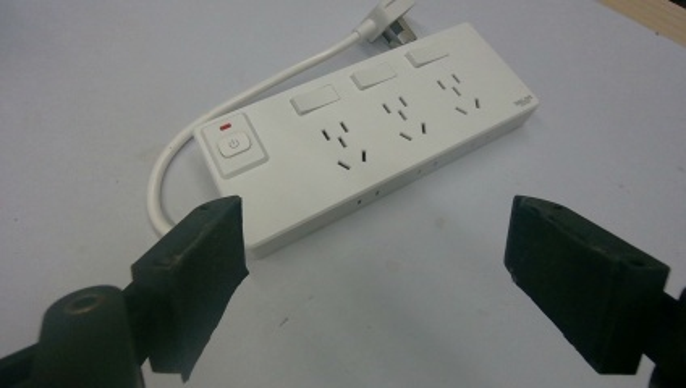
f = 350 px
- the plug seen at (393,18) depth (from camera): 0.250 metres
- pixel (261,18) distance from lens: 0.283 metres
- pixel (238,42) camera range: 0.272 metres
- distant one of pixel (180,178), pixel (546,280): pixel (180,178)
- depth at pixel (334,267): 0.208 metres
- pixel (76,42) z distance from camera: 0.262 metres
